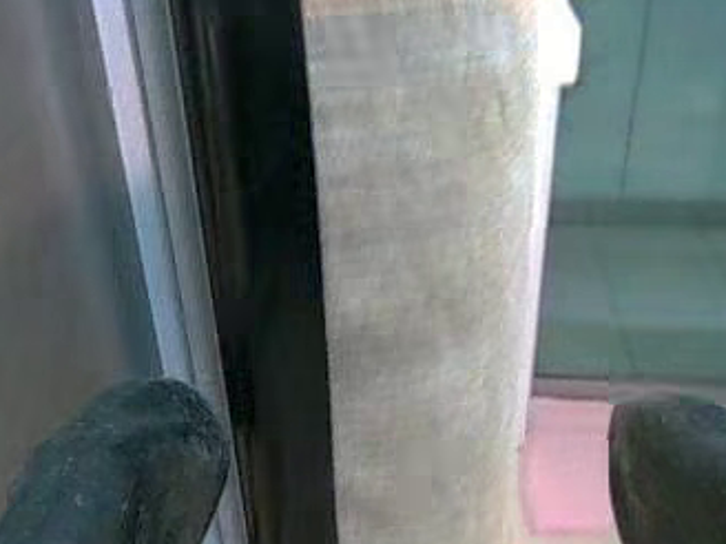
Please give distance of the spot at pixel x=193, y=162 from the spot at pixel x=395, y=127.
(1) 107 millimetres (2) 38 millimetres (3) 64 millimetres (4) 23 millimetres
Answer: 4
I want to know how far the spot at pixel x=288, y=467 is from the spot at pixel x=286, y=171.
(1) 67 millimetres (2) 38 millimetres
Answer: 2
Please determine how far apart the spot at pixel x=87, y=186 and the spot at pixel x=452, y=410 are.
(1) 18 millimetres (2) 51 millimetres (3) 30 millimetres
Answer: 2
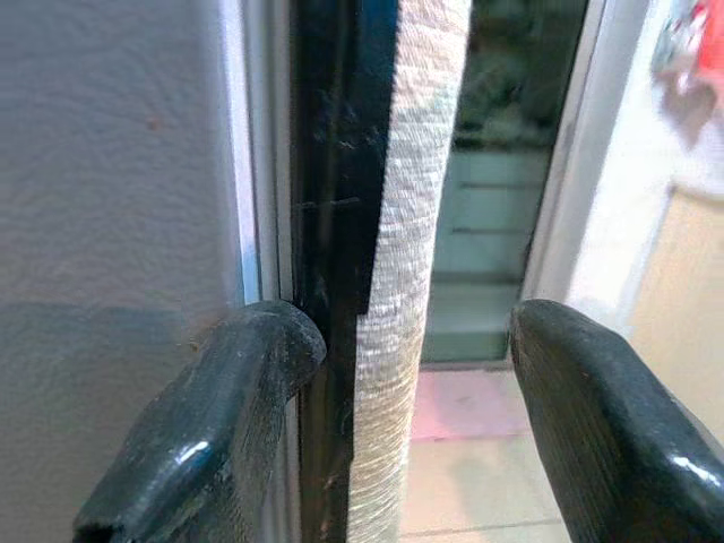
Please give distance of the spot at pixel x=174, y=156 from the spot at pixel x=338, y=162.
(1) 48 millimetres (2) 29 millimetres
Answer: 2
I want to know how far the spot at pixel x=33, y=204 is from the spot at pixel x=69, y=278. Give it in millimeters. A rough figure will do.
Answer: 15 millimetres
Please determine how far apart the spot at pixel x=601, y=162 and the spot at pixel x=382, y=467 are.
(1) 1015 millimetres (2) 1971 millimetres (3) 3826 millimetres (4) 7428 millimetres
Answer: 1
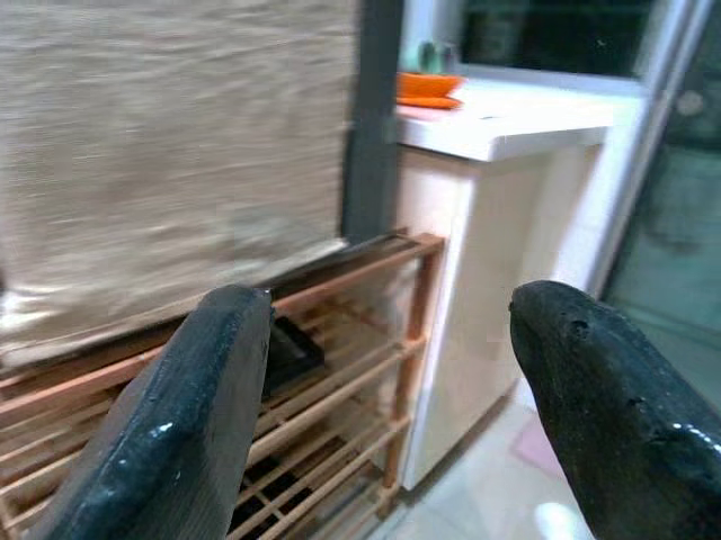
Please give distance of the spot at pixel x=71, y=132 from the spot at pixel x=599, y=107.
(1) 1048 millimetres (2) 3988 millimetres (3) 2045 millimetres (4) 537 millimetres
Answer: 1
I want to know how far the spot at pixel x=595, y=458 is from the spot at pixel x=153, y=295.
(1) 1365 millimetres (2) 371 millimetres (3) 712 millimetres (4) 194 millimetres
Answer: 2
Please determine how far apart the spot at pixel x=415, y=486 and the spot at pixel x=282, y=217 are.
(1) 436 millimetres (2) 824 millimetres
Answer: 2
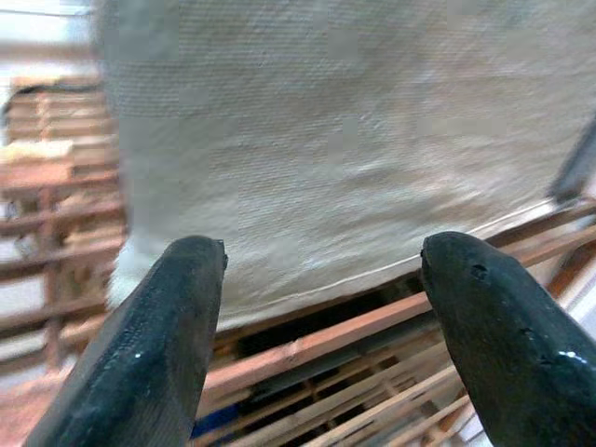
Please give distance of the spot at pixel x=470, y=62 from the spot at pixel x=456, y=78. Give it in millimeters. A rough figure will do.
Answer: 9 millimetres
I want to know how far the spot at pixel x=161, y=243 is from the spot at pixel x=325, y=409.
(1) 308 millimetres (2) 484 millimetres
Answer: 1
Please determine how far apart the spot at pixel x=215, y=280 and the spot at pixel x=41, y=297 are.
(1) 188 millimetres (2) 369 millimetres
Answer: 1
